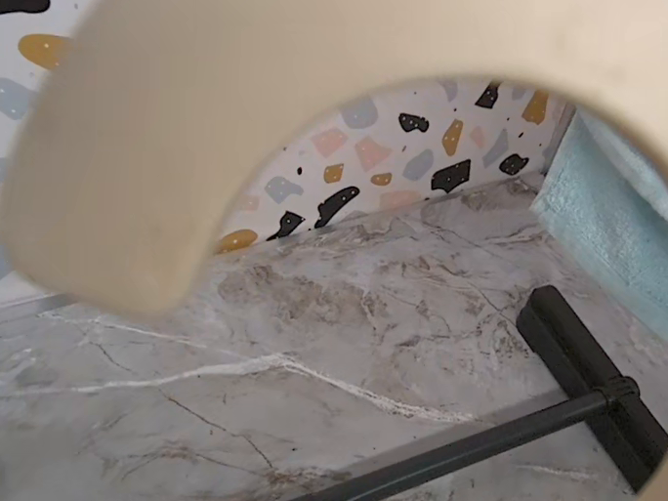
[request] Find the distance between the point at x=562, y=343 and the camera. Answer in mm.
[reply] 535mm
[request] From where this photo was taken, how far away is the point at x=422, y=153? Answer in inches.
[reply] 27.3in
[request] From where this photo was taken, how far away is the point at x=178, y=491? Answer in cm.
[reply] 42.9cm
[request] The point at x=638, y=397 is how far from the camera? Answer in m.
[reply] 0.489m
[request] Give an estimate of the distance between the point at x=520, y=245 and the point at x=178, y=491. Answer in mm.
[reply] 409mm
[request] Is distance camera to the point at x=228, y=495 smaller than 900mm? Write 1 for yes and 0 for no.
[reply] 1
